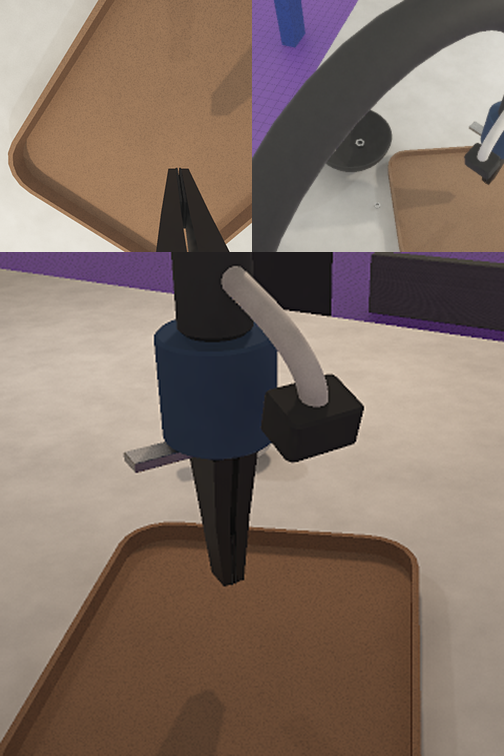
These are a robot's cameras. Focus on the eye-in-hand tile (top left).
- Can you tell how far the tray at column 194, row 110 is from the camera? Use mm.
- Around 173 millimeters
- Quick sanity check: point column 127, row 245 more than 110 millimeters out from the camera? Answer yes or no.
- Yes
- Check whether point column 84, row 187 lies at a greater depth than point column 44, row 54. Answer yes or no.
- Yes
